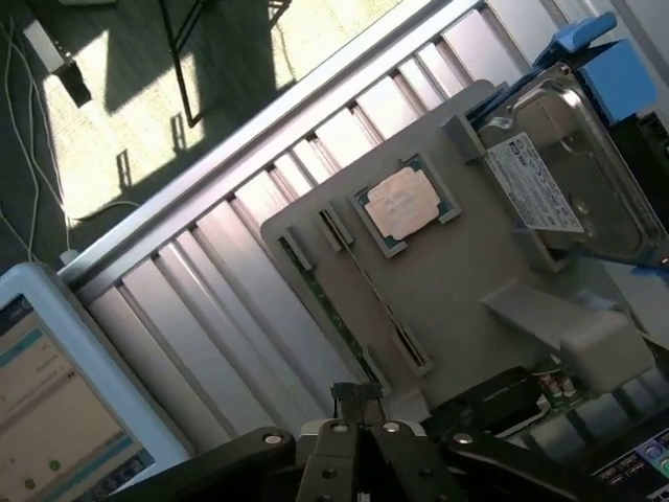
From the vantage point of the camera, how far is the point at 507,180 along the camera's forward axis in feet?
0.89

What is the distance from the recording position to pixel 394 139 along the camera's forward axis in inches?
12.26

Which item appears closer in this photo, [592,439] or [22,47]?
[592,439]

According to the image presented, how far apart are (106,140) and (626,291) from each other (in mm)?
1291

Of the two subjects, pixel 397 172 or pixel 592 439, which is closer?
pixel 397 172

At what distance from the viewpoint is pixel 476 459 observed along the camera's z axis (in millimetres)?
91

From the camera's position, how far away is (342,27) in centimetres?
111.4

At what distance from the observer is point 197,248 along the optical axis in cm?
33.3

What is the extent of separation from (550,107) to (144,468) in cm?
36.0

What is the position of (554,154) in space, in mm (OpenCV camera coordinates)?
(107, -49, 198)

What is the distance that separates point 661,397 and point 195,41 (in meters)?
1.26

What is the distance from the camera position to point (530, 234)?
277 mm

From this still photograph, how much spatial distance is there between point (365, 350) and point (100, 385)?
0.20 meters

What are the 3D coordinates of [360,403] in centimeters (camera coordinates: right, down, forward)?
(0.8, 4.6, 12.8)

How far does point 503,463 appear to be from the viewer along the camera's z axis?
3.45 inches

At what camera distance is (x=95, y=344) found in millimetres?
310

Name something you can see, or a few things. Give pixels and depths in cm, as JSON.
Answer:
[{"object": "screen", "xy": [47, 403], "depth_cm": 31.7}, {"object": "processor chip", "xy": [402, 205], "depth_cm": 30.0}, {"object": "hard drive", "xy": [566, 177], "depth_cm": 20.1}]
